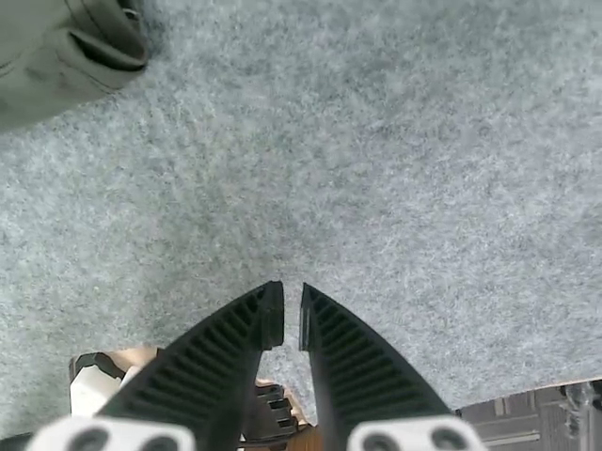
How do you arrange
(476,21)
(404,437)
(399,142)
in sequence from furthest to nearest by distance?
1. (399,142)
2. (476,21)
3. (404,437)

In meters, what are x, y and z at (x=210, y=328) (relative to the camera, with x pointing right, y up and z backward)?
(-0.025, -0.026, -0.106)

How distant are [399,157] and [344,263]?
60 mm

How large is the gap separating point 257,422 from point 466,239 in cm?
17.4

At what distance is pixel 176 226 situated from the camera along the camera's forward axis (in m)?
0.210

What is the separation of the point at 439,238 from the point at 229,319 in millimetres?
129

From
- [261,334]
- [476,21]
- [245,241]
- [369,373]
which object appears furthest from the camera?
[245,241]

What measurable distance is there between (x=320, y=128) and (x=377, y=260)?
0.073m

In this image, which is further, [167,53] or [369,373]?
[167,53]

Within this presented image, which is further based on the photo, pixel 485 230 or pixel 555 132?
pixel 485 230

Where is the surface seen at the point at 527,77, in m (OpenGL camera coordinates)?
(0.088, 0.060, -0.173)

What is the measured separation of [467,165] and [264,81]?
3.79 inches

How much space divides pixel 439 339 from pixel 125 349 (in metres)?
0.179

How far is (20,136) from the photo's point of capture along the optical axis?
0.194m

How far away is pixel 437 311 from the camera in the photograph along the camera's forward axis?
8.91 inches

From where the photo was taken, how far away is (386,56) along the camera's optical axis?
0.172 m

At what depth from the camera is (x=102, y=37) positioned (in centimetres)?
15.8

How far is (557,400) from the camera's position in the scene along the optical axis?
1208mm

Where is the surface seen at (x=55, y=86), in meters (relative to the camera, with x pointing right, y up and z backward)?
(-0.100, 0.055, -0.168)

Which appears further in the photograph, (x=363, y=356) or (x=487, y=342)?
(x=487, y=342)

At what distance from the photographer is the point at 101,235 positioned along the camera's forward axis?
0.214 metres

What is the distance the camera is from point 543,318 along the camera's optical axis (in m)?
0.226

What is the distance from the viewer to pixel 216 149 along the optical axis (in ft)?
0.630
